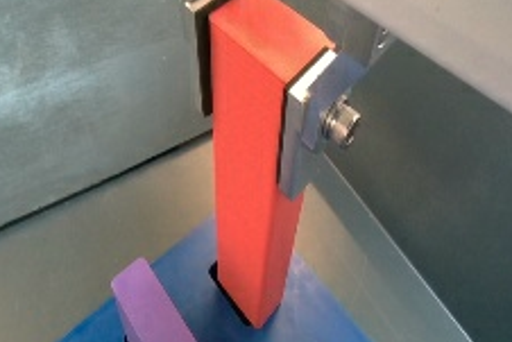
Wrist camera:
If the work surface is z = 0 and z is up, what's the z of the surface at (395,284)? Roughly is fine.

0 cm

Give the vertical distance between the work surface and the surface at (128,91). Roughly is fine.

4 cm

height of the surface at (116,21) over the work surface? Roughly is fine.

8 cm

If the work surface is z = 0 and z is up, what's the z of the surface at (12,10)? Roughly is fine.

10 cm

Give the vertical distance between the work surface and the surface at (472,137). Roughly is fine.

10 cm

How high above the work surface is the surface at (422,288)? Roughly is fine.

0 cm

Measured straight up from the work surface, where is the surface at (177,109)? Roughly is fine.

2 cm

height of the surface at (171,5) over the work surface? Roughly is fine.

8 cm

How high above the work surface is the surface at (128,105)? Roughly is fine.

4 cm

